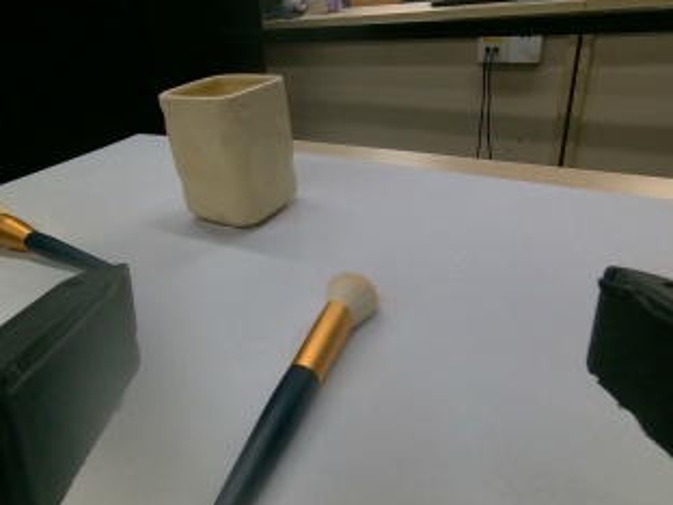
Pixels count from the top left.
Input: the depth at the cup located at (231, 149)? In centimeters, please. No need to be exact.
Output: That's 35 centimeters.
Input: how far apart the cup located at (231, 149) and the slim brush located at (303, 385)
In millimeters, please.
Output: Roughly 202 millimeters in a straight line.
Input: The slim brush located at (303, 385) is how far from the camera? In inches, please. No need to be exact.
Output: Estimated at 8 inches.
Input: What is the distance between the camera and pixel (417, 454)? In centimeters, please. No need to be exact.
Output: It's 19 centimeters away.
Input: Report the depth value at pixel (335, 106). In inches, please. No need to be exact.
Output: That's 66 inches.
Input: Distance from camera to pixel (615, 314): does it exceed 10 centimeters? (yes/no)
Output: No
